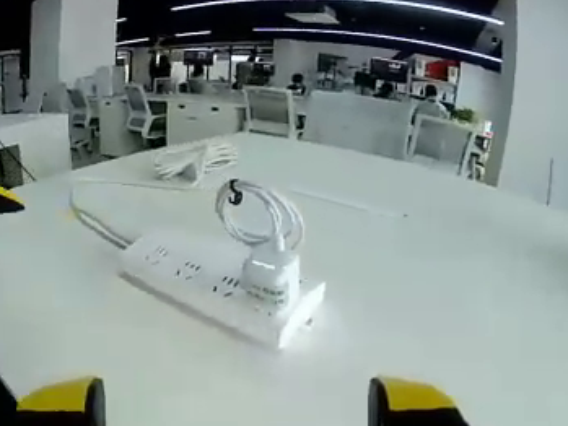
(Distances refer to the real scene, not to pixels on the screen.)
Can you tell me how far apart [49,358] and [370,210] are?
0.553m

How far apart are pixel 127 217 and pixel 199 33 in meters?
5.291

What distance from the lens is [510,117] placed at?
2070 millimetres

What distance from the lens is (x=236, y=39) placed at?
15.722 feet

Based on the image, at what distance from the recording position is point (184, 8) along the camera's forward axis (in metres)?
4.643

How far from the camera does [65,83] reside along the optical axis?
3.889 meters

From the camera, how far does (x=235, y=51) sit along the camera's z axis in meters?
4.827

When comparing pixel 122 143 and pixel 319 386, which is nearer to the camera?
pixel 319 386

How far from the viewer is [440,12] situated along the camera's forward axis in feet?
12.475

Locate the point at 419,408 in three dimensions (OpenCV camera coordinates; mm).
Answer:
(40, 53, 80)

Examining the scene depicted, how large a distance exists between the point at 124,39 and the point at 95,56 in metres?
1.071

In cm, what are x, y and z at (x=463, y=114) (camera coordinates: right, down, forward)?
(261.5, -143.8, 436.6)

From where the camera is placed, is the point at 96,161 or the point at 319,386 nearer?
the point at 319,386

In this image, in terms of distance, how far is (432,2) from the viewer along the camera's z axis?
3.622 metres

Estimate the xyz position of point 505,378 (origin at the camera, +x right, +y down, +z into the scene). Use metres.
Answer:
(0.217, 0.148, 0.250)

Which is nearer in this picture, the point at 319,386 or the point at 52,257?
the point at 319,386

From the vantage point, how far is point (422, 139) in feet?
7.244

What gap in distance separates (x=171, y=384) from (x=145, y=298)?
0.379 ft

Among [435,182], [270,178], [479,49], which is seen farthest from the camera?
[479,49]

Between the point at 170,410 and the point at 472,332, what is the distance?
30.4 cm

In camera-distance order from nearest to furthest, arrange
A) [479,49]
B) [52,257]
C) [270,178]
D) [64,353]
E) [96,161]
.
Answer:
[64,353] < [52,257] < [270,178] < [96,161] < [479,49]

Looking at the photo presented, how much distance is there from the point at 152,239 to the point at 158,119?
327.3 centimetres

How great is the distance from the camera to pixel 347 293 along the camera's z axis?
36.4cm
